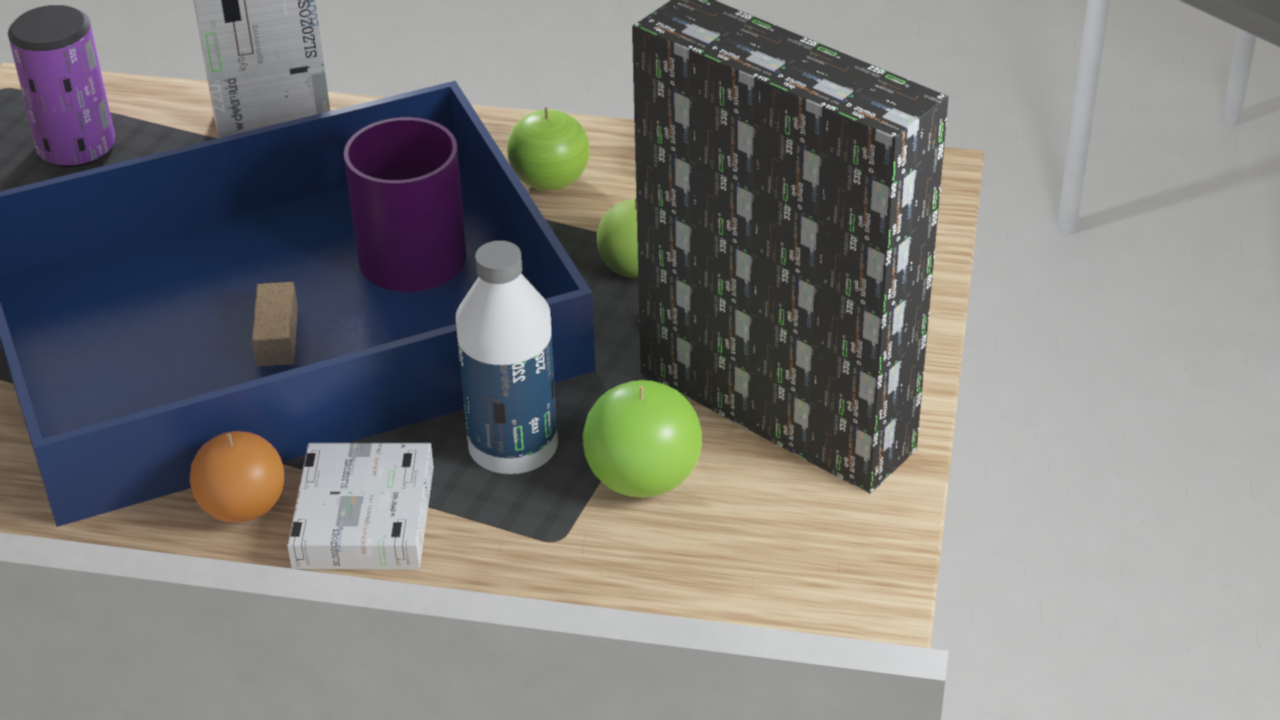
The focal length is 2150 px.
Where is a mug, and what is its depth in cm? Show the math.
Pixel: (410, 213)
Opposite edges: (396, 118), (416, 291)
Span in the image = √((416 - 396)² + (291 - 118)²) = 174 px
Actual span ≈ 13.4 cm
Depth = focal length × actual span / span in the image = 2150 × 13.4 / 174 = 165.6 cm
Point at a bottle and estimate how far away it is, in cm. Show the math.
Pixel: (506, 365)
Opposite edges: (460, 361), (552, 353)
Span in the image = √((552 - 460)² + (361 - 353)²) = 92 px
Actual span ≈ 6.2 cm
Depth = focal length × actual span / span in the image = 2150 × 6.2 / 92 = 144.9 cm
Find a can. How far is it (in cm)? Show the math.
Pixel: (62, 85)
Opposite edges: (23, 95), (101, 76)
Span in the image = √((101 - 23)² + (95 - 76)²) = 80 px
Actual span ≈ 6.4 cm
Depth = focal length × actual span / span in the image = 2150 × 6.4 / 80 = 172.0 cm
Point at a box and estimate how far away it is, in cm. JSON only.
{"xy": [275, 324], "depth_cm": 159.0}
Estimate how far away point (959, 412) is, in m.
2.72
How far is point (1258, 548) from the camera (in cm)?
253.0
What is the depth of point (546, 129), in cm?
172.1
